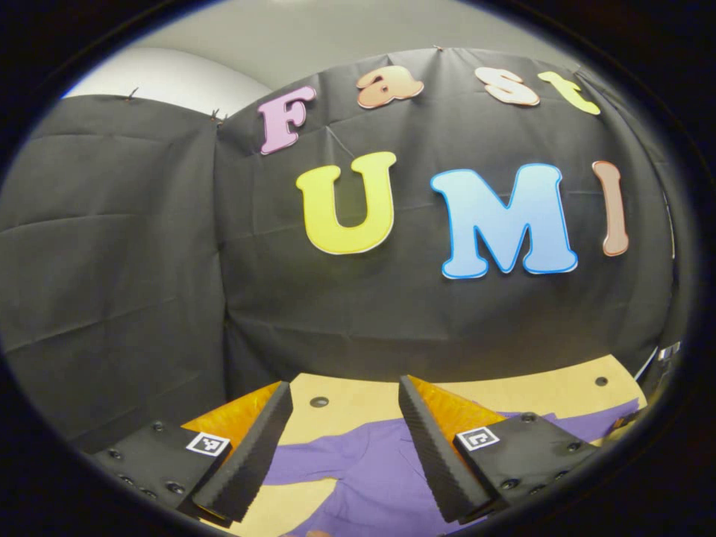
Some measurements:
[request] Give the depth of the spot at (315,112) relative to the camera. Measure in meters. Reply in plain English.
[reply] The camera is separated from the spot at (315,112) by 0.79 meters.
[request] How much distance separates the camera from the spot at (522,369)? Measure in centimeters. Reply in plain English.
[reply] From the lens, the spot at (522,369) is about 58 centimeters away.
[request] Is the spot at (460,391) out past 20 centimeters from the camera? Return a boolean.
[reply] true
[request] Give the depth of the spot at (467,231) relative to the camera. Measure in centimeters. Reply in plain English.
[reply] In this image, the depth of the spot at (467,231) is roughly 62 centimeters.
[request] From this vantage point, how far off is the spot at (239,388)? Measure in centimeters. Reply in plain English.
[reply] The camera is separated from the spot at (239,388) by 103 centimeters.
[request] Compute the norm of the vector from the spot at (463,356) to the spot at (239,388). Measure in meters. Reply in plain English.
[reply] The direct distance between the spot at (463,356) and the spot at (239,388) works out to 1.13 meters.
